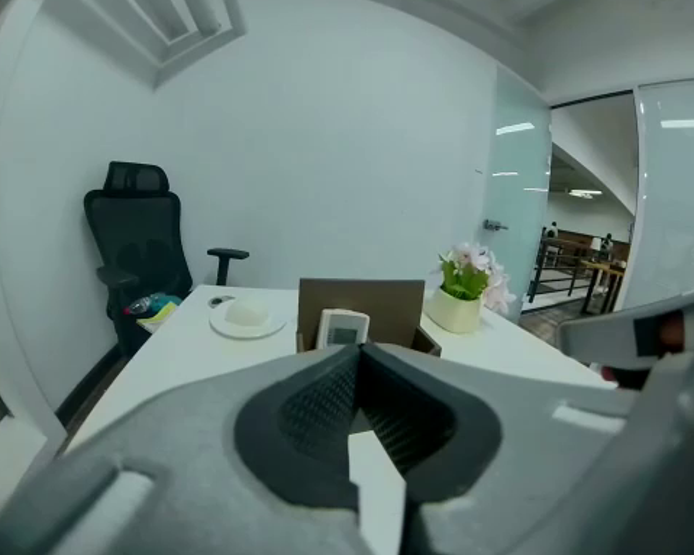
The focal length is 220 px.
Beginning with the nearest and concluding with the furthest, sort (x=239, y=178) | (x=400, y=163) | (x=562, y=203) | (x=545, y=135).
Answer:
1. (x=239, y=178)
2. (x=400, y=163)
3. (x=545, y=135)
4. (x=562, y=203)

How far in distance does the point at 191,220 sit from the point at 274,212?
497 millimetres

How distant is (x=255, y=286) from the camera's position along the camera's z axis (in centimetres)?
130.8

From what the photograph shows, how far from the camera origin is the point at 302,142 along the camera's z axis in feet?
3.55

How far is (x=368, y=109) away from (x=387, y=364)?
144.0 cm

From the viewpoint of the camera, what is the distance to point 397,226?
1.37m

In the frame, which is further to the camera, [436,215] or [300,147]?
[436,215]

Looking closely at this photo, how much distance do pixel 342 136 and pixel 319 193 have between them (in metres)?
0.37

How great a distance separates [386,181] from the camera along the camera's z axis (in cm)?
125.7

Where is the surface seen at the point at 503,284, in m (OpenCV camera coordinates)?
(0.352, 0.027, 0.432)

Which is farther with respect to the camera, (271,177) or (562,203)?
(562,203)

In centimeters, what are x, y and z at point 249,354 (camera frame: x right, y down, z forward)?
(-15.6, 12.7, 34.1)

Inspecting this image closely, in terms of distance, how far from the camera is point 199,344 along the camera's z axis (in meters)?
0.33

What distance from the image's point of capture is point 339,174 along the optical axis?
118.6 cm

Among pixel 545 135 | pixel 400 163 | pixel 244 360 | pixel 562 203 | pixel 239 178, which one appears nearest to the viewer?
pixel 244 360

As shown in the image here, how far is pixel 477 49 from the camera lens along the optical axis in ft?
3.31

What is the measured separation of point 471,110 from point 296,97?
1278mm

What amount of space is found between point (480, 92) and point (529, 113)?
67.1cm

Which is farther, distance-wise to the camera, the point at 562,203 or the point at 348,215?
the point at 562,203

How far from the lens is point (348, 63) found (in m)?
0.95

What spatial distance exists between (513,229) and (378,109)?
1.54 meters

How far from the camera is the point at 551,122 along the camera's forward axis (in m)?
1.34

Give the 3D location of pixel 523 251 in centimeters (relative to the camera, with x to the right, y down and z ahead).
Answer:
(168.2, -19.5, 171.9)
